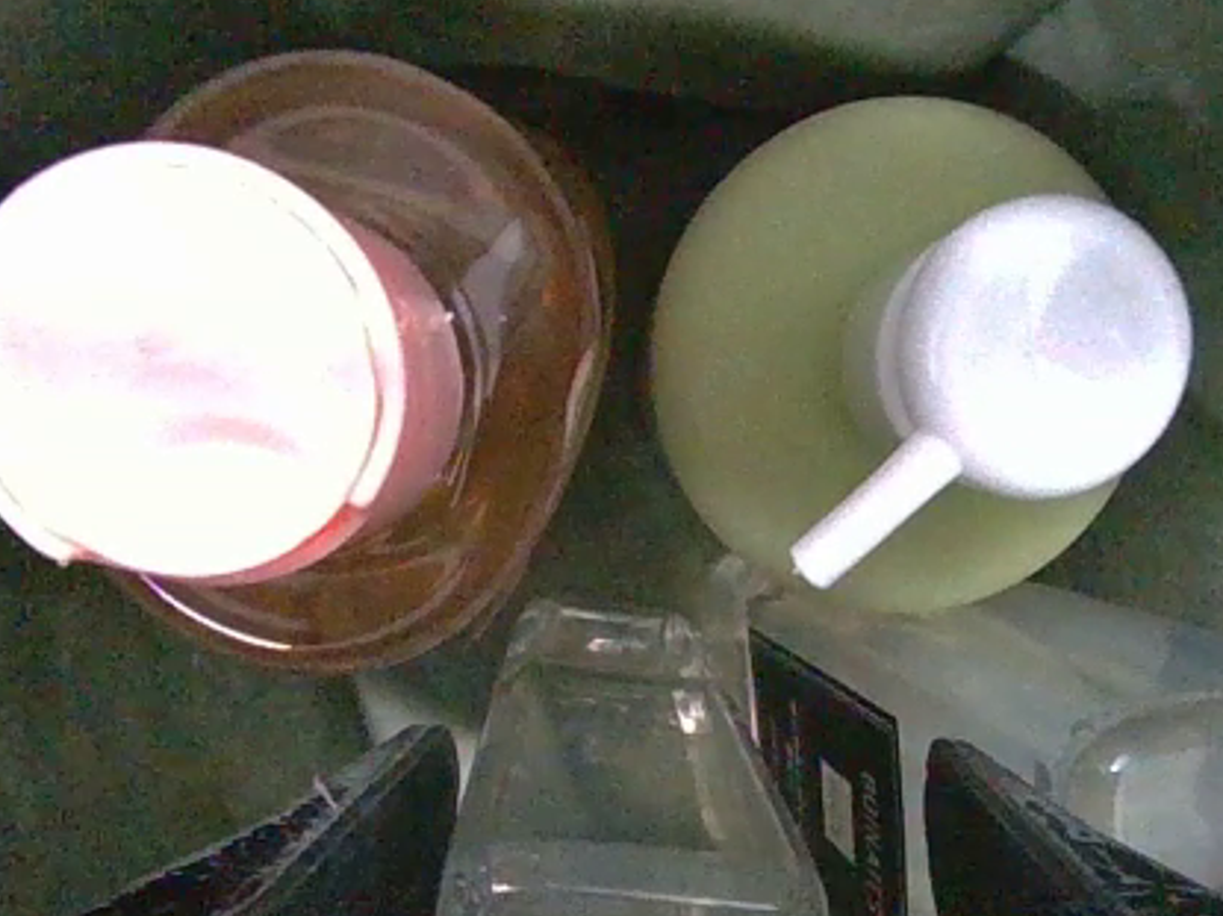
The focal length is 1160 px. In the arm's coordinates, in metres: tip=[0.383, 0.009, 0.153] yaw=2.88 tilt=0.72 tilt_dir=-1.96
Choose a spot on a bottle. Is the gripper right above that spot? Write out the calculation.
Bottle: at (275, 349)
Where the gripper would land: (656, 614)
Error right in the image ≈ -0.035 m
Error up in the image ≈ 0.046 m
Image right, in the arm's axes = (cos(yaw), sin(yaw)) = (cos(2.88), sin(2.88)) = (-0.966, 0.259)
Image up, in the arm's axes = (-sin(yaw), cos(yaw)) = (-0.259, -0.966)
Move = error right × image right + error up × image up = -0.035 × (-0.966, 0.259) + 0.046 × (-0.259, -0.966) = (0.022, -0.054) m
Goal = tip + move = (0.383, 0.009) + (0.022, -0.054) = (0.405, -0.045) m
Length of the move = √(0.022² + (-0.054)²) = 0.058 m
Lined up (within 0.02 m)? 0.058 ≥ 0.02, so no
